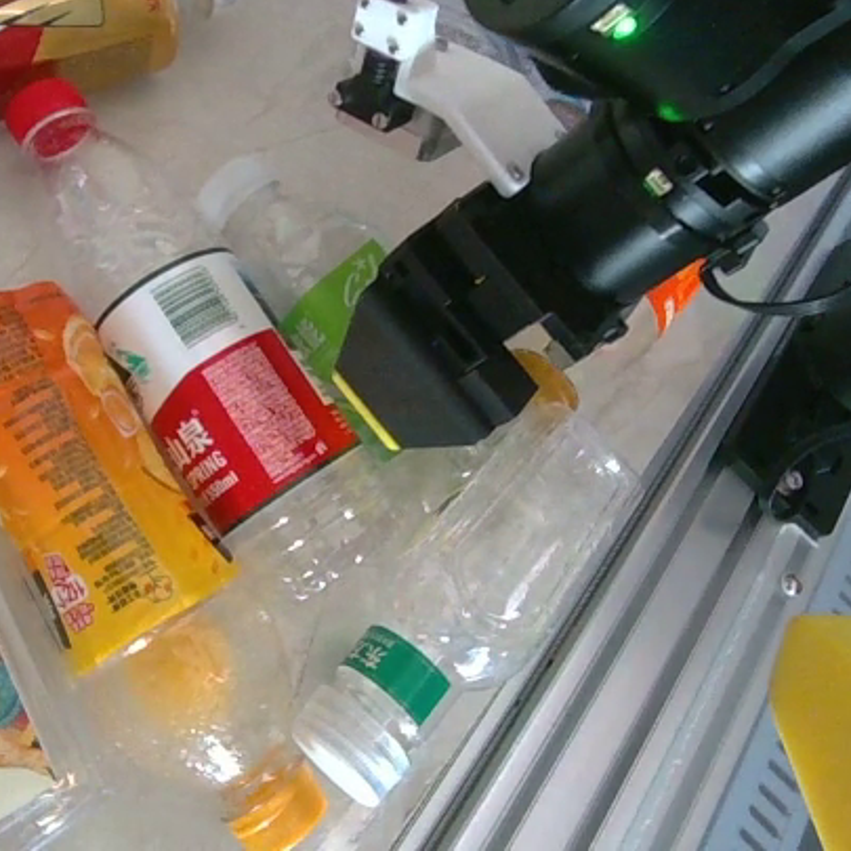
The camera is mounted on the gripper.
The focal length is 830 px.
To check whether a tray fits between them, you run a ruler from the orange bottle at (x=59, y=452) toward the red-label bottle at (x=227, y=398). Which way in the picture does it point, right or left?
right
To push the orange bottle at (x=59, y=452) toward the red-label bottle at (x=227, y=398), should I put my hand on the right or left side of the orange bottle at (x=59, y=452), as seen from the camera?
left
